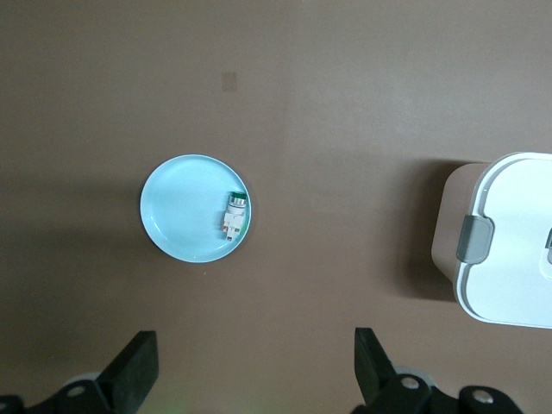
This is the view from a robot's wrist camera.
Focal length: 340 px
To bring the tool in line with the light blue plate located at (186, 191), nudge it left.
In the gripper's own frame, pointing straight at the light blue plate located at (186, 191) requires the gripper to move up.
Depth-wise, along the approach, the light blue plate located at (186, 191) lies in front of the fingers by 40.9cm.
